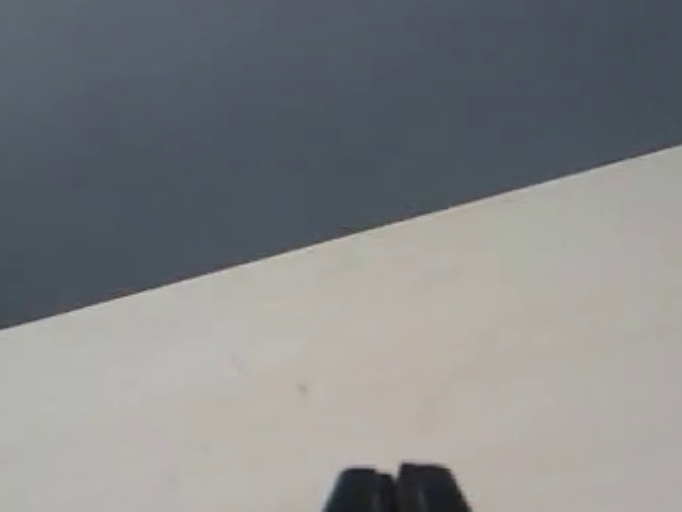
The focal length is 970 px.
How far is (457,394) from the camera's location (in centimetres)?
49.4

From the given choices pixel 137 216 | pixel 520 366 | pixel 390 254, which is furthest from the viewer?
pixel 137 216

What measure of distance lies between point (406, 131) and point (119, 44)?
0.277 metres

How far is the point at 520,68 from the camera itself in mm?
916

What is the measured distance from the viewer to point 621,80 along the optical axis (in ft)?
3.008

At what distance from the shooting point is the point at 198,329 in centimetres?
63.5

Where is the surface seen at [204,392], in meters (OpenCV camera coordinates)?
(-0.078, 0.079, 0.565)

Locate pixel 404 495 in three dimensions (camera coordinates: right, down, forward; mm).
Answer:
(7, 26, 106)

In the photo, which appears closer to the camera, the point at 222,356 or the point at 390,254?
the point at 222,356

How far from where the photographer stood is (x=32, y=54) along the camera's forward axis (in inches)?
36.10

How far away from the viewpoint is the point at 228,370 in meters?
0.580

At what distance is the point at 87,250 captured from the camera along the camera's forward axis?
100.9cm

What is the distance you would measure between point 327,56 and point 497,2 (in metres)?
0.164

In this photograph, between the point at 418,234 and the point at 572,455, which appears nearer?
the point at 572,455

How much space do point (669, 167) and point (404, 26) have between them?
332 mm

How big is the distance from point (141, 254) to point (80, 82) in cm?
18.2

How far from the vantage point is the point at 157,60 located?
0.915 meters

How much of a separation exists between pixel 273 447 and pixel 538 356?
14.5 cm

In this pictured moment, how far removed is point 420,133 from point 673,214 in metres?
0.390

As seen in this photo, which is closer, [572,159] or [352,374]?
[352,374]

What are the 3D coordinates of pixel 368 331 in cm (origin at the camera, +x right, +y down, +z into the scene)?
(1.6, 4.4, 57.4)

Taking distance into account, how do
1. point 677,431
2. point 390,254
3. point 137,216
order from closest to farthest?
point 677,431 < point 390,254 < point 137,216

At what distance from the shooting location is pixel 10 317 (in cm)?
105.8
